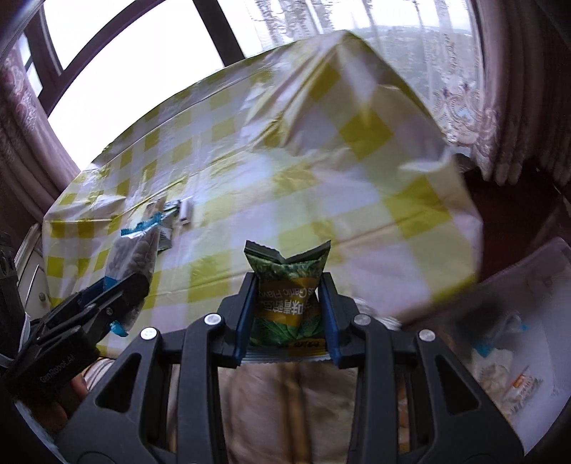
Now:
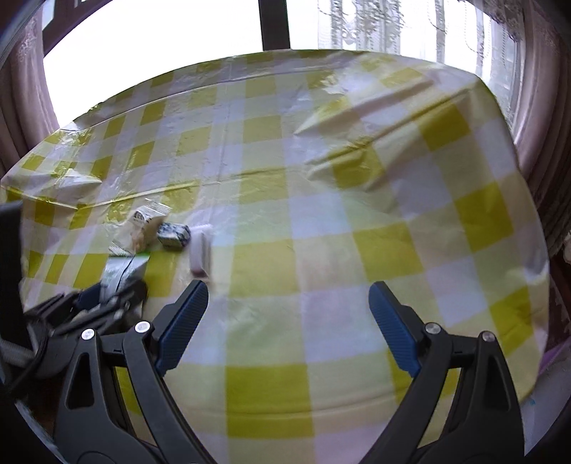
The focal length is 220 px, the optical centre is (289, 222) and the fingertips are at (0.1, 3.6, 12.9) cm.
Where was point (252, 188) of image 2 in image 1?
[218, 168]
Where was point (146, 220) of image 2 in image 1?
[155, 204]
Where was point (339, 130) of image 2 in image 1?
[267, 113]
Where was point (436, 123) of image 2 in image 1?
[317, 81]
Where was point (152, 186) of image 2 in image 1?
[160, 187]
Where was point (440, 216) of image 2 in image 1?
[330, 145]
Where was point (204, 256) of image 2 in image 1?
[188, 211]
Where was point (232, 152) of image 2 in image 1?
[206, 151]
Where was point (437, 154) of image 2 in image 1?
[321, 103]
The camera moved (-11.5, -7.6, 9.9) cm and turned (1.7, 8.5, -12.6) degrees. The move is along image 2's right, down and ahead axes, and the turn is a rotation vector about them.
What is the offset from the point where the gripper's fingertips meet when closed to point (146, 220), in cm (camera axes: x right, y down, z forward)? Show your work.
In image 1: (155, 204)
Lens distortion: too large to triangulate
Estimated depth ≈ 20.5 cm
Right of the camera ≈ -15.7 cm
Down from the camera ≈ -0.2 cm
From the fingertips = (right, down, depth) - fingertips = (-15.7, -0.2, 20.5) - (0.1, 3.6, 12.9) = (-15.8, -3.8, 7.6) cm
If I closed now, would that point be between the fingertips? no
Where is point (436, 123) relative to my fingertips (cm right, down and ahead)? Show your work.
In image 1: (317, 81)
Lens distortion: too large to triangulate
Estimated depth ≈ 17.8 cm
Right of the camera ≈ 15.8 cm
Down from the camera ≈ -10.6 cm
From the fingertips = (right, down, depth) - fingertips = (15.8, -10.6, 17.8) - (0.1, 3.6, 12.9) = (15.7, -14.2, 4.9) cm
If I closed now, would that point be between the fingertips? no
